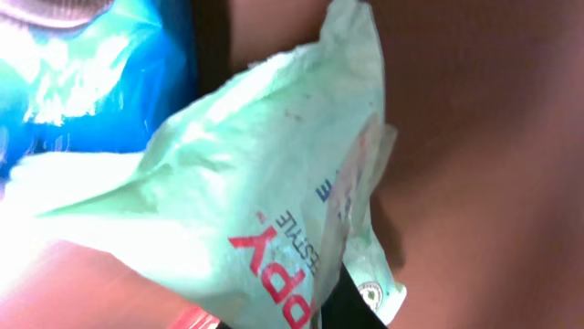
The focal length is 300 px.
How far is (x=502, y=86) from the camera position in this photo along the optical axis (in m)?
0.114

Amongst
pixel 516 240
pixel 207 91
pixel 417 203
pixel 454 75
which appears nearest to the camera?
pixel 207 91

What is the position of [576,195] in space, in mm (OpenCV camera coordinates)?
(153, 17, 157)

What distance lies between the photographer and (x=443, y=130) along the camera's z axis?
0.115m

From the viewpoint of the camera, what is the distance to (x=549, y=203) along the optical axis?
0.504 ft

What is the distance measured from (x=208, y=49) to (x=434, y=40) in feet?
0.243

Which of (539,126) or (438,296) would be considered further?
(438,296)

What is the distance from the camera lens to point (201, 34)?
79 millimetres

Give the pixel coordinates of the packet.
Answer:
(256, 201)

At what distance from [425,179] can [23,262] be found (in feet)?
0.473

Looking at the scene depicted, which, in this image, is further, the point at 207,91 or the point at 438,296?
the point at 438,296

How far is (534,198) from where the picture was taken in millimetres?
148

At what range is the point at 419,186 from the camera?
0.123 meters

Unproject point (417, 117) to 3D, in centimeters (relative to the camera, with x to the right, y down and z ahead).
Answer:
(4.7, -1.7, 10.9)

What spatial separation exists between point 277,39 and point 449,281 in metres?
0.150

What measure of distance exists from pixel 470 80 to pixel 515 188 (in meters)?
0.068

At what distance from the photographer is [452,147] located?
0.120m

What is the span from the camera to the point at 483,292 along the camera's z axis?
0.170 m
